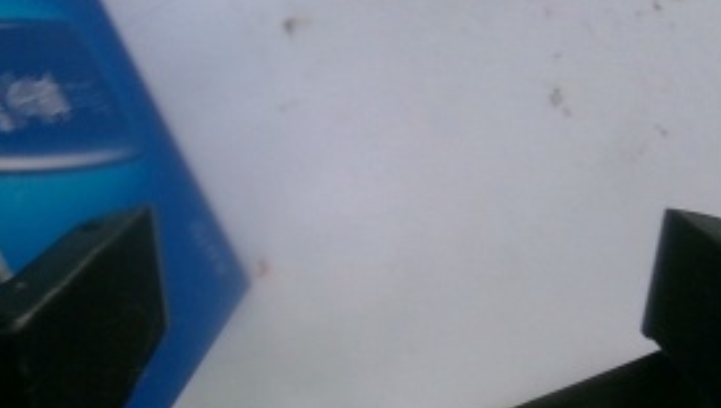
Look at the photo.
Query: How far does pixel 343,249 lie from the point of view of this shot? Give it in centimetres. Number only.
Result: 32.7
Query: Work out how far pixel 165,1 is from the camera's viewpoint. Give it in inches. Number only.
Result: 11.7
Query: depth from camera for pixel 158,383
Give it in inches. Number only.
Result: 8.3
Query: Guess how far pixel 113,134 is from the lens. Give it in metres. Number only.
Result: 0.249
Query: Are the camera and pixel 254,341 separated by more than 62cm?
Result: no
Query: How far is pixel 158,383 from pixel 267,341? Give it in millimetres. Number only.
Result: 135
